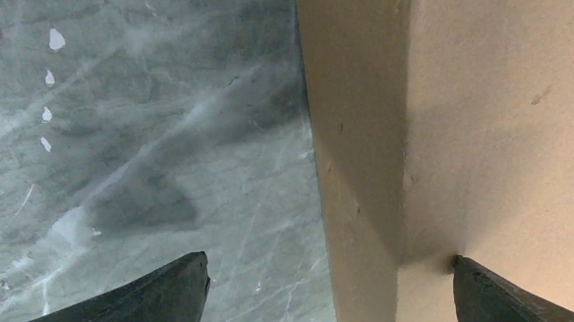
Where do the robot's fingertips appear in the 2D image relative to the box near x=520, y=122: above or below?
below

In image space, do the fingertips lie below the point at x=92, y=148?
yes

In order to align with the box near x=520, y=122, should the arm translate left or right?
right

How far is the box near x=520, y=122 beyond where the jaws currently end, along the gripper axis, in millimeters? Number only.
14

